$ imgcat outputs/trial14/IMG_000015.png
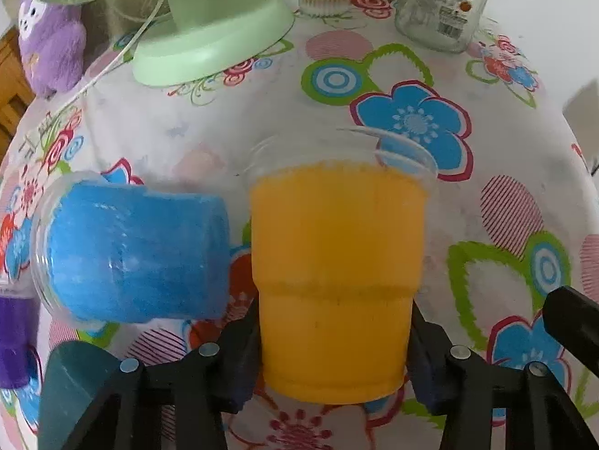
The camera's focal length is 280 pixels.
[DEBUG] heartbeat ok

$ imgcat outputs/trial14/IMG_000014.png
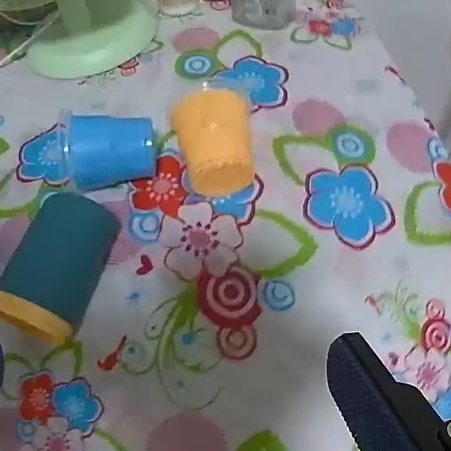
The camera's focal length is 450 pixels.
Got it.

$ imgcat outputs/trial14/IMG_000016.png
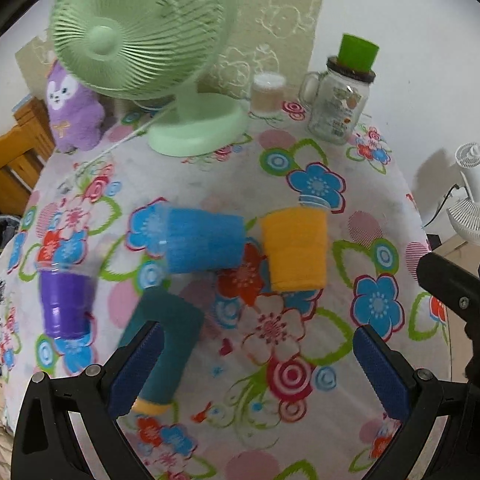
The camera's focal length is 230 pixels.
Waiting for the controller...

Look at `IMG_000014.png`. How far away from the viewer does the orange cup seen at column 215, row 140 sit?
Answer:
Around 35.0 centimeters.
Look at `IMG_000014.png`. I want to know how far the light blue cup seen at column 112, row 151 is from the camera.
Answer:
Around 36.7 centimeters.
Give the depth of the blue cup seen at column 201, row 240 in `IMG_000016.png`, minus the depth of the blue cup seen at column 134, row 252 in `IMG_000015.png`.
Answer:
11.2 centimeters.
